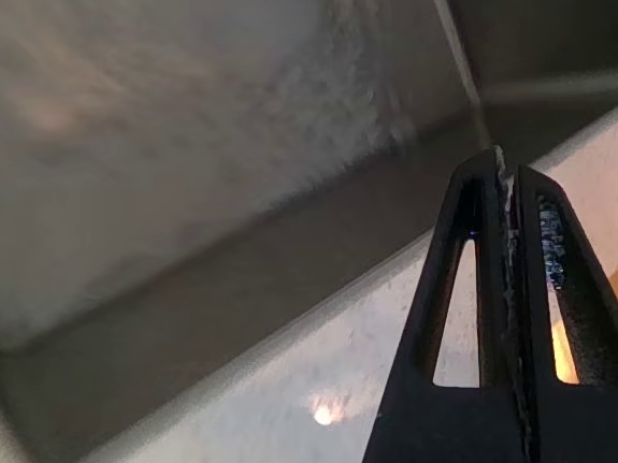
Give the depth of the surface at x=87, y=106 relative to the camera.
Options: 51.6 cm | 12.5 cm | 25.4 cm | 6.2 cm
51.6 cm
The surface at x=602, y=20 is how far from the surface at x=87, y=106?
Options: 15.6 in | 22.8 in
15.6 in
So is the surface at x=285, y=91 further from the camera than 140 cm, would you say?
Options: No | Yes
No
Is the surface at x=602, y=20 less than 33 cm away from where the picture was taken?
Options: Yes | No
No
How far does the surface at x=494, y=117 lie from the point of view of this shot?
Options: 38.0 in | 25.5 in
25.5 in
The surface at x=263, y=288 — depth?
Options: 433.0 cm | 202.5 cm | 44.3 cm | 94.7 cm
44.3 cm
